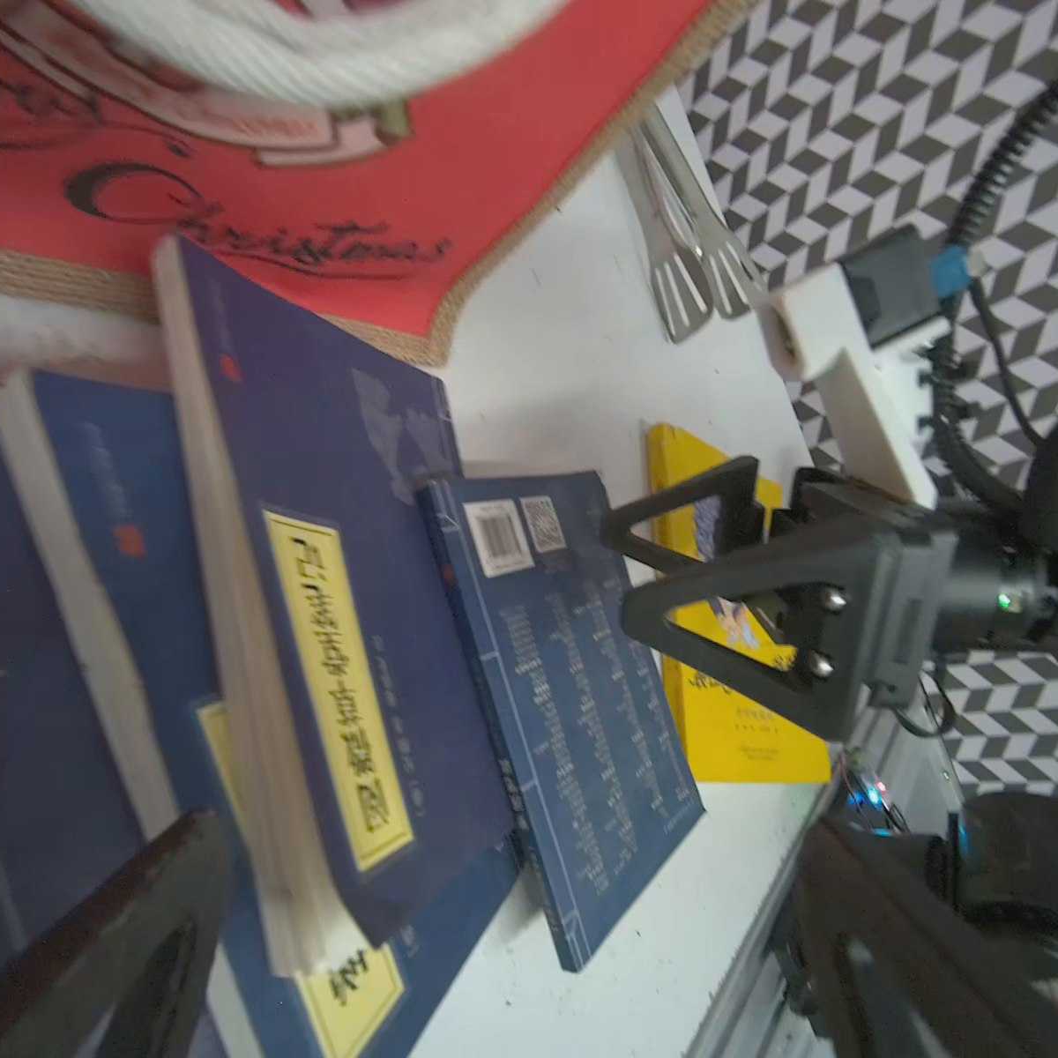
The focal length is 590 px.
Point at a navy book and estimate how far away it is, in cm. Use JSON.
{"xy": [603, 791], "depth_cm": 25.2}
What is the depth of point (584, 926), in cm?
22.2
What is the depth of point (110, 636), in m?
0.14
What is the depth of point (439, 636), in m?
0.22
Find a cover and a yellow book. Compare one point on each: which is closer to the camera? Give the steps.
Cover: at (339, 428), depth ≈ 20.6 cm
Yellow book: at (744, 743), depth ≈ 35.8 cm
Comparison: 20.6 < 35.8
Closer: cover
